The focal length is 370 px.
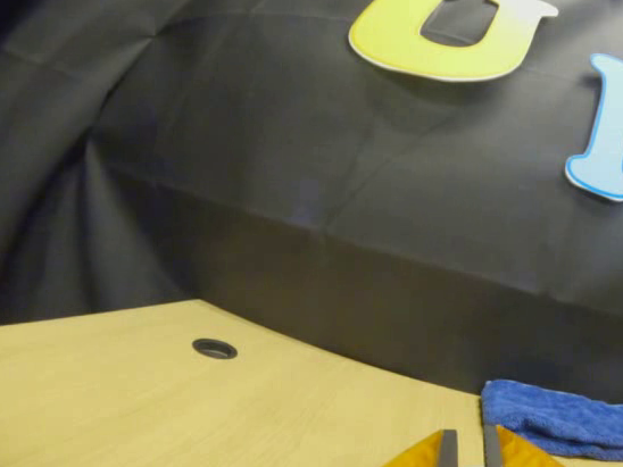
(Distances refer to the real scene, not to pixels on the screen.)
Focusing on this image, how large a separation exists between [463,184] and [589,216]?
0.674 ft

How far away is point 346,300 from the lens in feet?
1.746

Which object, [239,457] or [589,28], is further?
[589,28]

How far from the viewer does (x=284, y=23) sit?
620mm

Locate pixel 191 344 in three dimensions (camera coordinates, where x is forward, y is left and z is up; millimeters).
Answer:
(440, 168, -150)

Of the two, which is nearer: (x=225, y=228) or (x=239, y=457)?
(x=239, y=457)

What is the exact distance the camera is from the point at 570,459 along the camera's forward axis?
0.248 m

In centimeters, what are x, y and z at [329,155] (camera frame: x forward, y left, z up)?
(55.4, -2.1, 13.6)

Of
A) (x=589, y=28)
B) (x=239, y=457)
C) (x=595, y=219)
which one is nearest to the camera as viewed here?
(x=239, y=457)

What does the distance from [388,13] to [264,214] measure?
18.10 inches

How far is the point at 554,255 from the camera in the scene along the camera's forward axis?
435 mm

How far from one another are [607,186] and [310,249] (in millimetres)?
477

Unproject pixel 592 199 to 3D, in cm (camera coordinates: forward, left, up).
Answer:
(42.3, -41.2, 7.3)

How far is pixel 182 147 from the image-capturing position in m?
0.641

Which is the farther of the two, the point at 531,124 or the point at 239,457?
the point at 531,124

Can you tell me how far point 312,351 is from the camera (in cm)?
52.3

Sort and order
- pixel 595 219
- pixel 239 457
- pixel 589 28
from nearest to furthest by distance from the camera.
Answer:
1. pixel 239 457
2. pixel 595 219
3. pixel 589 28

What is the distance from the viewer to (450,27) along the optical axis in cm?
53.7

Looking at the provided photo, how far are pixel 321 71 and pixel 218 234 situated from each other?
346 millimetres

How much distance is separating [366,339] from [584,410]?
1.120 ft

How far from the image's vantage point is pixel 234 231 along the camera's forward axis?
0.595 meters

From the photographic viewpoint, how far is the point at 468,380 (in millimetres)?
461

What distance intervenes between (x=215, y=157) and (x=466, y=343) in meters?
0.535
